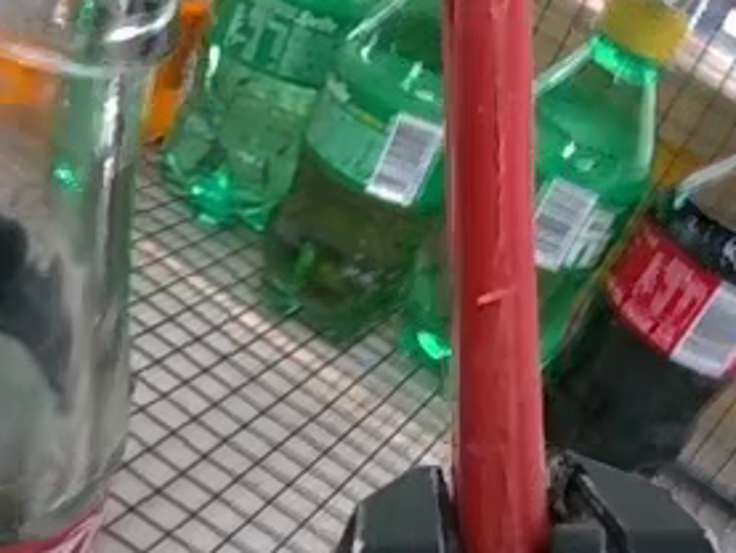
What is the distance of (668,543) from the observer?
0.074m

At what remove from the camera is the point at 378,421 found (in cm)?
37.5

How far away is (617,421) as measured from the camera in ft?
1.234

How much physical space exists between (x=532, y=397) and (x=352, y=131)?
28.6 centimetres

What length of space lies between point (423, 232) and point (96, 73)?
9.76 inches

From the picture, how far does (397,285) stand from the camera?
0.382m

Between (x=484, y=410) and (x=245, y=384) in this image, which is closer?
(x=484, y=410)

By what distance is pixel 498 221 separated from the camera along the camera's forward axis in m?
0.083

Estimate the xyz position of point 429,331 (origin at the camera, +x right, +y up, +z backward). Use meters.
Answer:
(0.023, -0.021, -0.392)

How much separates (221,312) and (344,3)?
119 mm

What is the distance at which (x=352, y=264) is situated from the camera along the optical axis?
0.378m

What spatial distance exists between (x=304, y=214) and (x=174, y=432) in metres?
0.103

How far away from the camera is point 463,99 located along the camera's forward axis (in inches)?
3.43

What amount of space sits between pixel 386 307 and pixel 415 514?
1.014ft

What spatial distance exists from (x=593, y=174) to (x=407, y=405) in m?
0.109

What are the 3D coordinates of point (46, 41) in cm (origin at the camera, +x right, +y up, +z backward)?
(-3.6, 2.6, -12.3)

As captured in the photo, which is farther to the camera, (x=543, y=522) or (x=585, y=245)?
(x=585, y=245)

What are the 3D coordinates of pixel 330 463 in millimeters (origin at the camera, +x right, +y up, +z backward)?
(-12, -61, -340)

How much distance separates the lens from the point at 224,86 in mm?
410

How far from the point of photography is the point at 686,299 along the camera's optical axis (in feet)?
1.147
